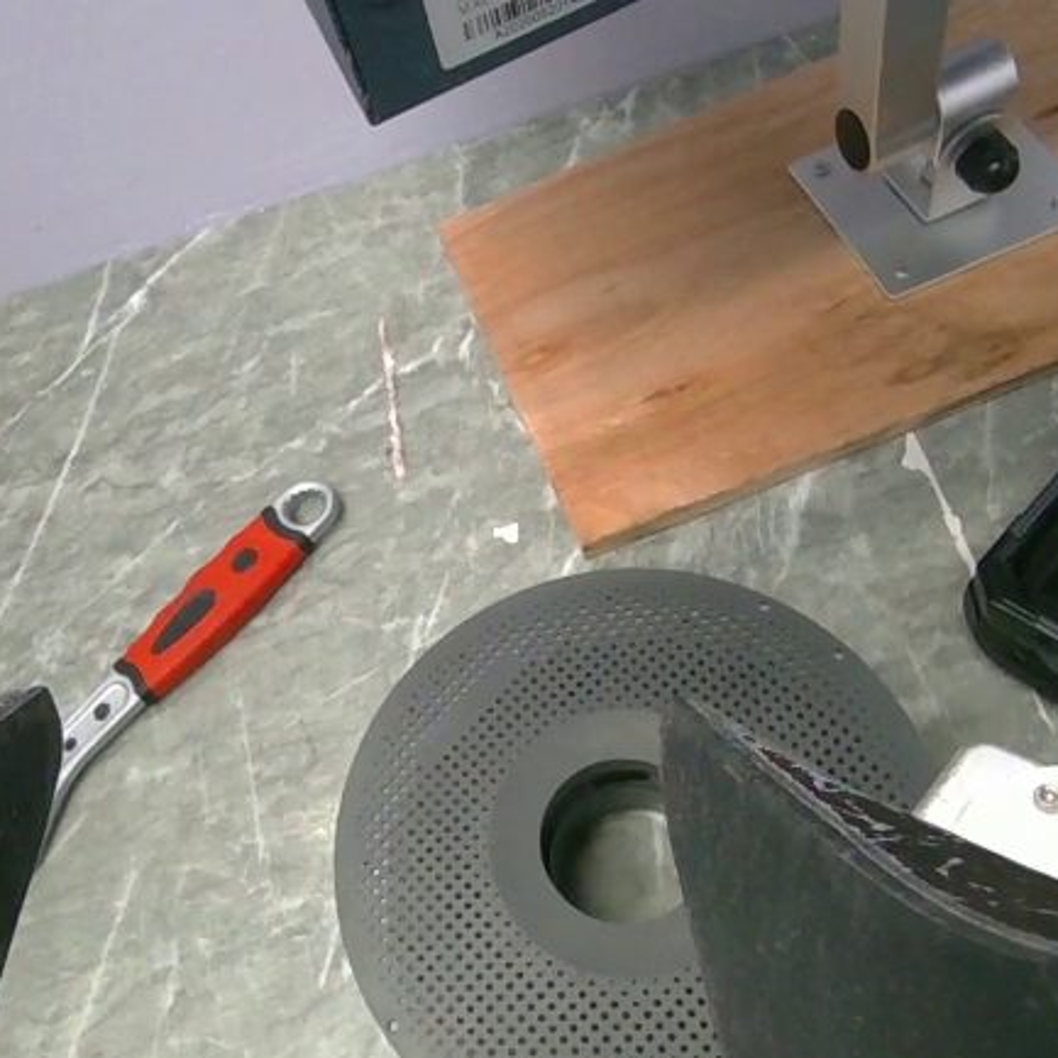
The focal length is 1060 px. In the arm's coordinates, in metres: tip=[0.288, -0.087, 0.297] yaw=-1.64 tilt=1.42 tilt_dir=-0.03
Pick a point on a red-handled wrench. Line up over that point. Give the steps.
Red-handled wrench: pixel (238, 580)
Where the gripper would land: (551, 988)
Offset right in the image ≈ -0.143 m
Offset up in the image ≈ 0.197 m
Image right, in the arm's axes = (cos(yaw), sin(yaw)) = (cos(-1.64), sin(-1.64)) = (-0.069, -0.998)
Image up, in the arm's axes = (-sin(yaw), cos(yaw)) = (0.998, -0.069)
Move = offset right · image right + offset up · image up = -0.143 · (-0.069, -0.998) + 0.197 · (0.998, -0.069) = (0.206, 0.129) m
Goal = tip + move = (0.288, -0.087) + (0.206, 0.129) = (0.494, 0.042) m
Distance to move = √(0.206² + 0.129²) = 0.243 m
Lined up already (within 0.02 m)? 0.243 ≥ 0.02, so no
